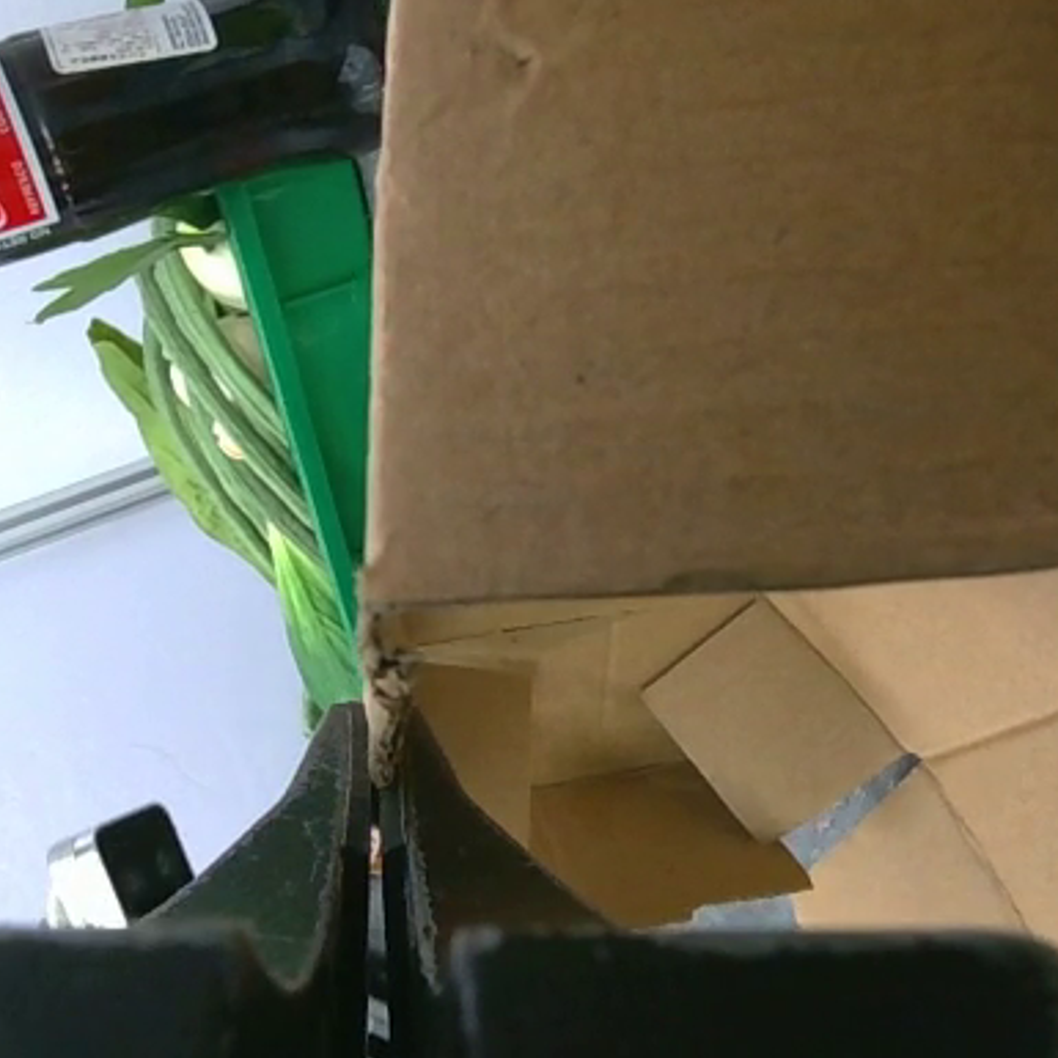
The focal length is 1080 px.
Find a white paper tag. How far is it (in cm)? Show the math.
Position in the image: (171, 28)
Endpoints: (51, 52), (213, 23)
Span in pixels = sqrt((213 - 51)**2 + (52 - 23)**2) = 165 px
Real span ~ 5.1 cm
Distance = focal length * real span / span in pixels = 1080 * 5.1 / 165 = 33.4 cm
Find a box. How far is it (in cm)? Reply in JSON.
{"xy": [784, 482], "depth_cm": 7.7}
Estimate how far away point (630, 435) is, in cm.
7.8
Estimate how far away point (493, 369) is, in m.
0.080
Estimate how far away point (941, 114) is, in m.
0.081
